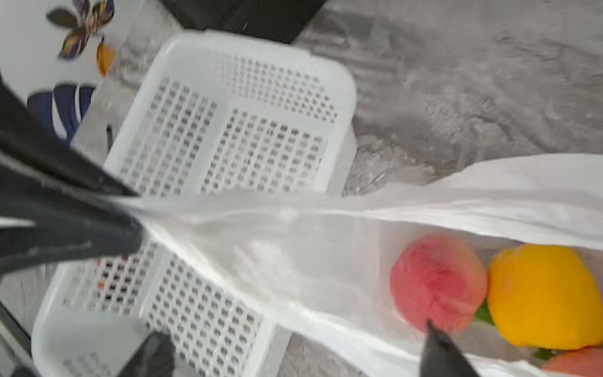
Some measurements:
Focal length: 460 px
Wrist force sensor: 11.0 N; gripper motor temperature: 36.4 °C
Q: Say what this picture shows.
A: A black gripper is holding the edge of a white plastic bag with colourful fruit-like items in it, next to a white perforated basket.
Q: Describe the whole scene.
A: A white plastic basket full of small holes sits on a mottled grey surface. In front of it, a black gripper pulls at the edge of a translucent white bag, and pinkish-red and yellow rounded items that look like fruit show inside the bag's opening. Part of a white surface with colourful decorations is visible in the upper left corner.
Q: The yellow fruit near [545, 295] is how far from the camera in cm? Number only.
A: 33.0
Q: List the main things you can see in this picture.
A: White basket, plastic bag, round fruit-like items, black gripper
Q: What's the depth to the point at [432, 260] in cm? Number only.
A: 34.9
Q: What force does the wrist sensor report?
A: The wrist force sensor reports 11.0 N.
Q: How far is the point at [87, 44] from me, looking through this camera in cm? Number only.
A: 78.9
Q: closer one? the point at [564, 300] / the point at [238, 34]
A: point at [564, 300]
